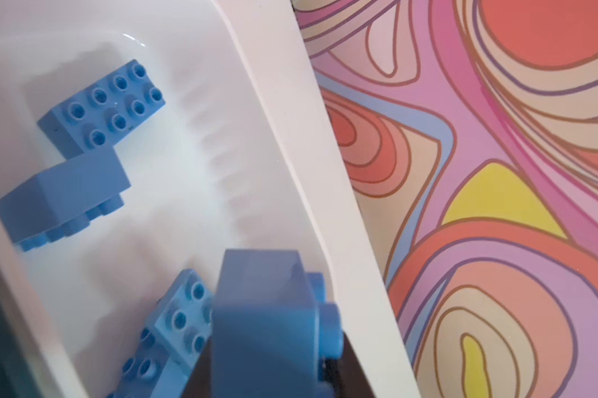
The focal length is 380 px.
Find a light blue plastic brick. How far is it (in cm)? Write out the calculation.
Pixel: (259, 309)
Edge pixels: (210, 367), (321, 368)
Apparent span = sqrt((321 - 210)^2 + (368 - 367)^2) = 111 px
True span ≈ 2.0 cm
Distance from the camera = focal length * true span / apparent span = 380 * 2.0 / 111 = 6.8 cm
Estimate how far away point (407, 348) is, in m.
0.510
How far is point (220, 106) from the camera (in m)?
0.255
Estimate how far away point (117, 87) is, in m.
0.209
